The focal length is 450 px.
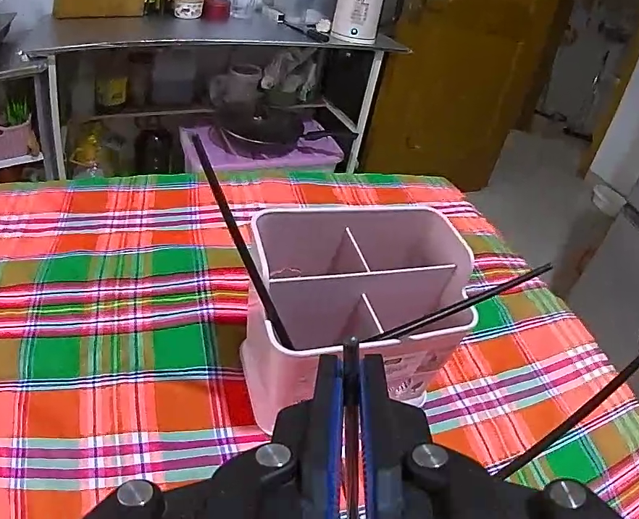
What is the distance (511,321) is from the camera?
0.45 m

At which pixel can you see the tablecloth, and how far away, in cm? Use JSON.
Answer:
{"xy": [69, 324], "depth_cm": 34.6}

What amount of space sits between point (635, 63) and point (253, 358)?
10.137 feet

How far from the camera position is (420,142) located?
180.4 cm

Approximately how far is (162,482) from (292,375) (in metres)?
0.12

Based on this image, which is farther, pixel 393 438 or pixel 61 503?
pixel 61 503

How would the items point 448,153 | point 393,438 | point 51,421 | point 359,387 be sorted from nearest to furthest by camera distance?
point 393,438 → point 359,387 → point 51,421 → point 448,153

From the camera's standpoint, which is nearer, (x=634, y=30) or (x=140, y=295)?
(x=140, y=295)

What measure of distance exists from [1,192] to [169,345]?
361mm

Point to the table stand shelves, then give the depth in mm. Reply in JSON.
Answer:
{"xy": [214, 41], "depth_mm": 1081}

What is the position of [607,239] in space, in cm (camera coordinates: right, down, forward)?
(81.2, -5.5, 107.1)

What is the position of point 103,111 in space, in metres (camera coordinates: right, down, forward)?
(-0.752, -0.503, 1.344)

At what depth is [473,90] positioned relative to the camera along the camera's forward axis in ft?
5.66

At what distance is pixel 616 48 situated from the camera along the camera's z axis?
304.7 cm

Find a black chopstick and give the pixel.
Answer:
[350, 347]

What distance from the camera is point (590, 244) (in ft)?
6.70

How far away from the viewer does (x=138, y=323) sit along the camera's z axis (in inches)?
14.30

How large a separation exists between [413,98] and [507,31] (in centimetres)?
54.5

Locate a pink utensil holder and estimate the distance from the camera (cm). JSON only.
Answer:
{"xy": [358, 295], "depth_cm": 30.2}

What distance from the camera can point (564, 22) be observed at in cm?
268.8

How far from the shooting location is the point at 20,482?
0.776 ft
